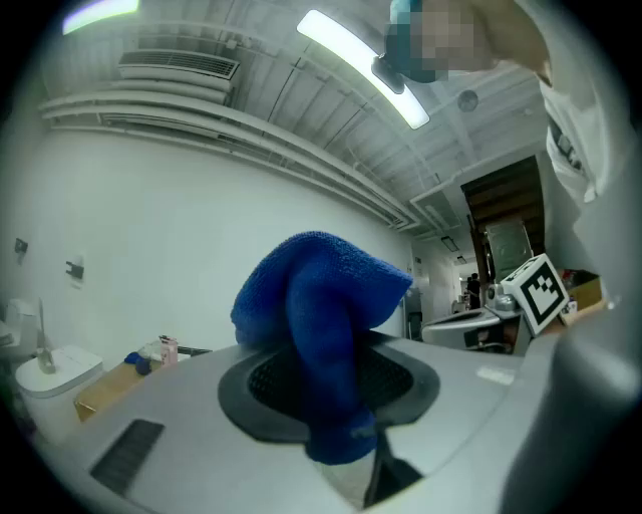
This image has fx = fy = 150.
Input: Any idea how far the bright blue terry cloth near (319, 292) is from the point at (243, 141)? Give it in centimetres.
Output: Around 198.8 cm, point to point.
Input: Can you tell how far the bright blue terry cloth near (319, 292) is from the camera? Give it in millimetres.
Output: That's 79 mm.
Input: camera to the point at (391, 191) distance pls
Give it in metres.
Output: 2.185 m from the camera.
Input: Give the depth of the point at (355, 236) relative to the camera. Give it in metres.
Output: 2.083 m, roughly.
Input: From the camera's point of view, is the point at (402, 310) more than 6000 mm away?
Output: No.
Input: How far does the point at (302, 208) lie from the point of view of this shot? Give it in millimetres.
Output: It's 1698 mm away.
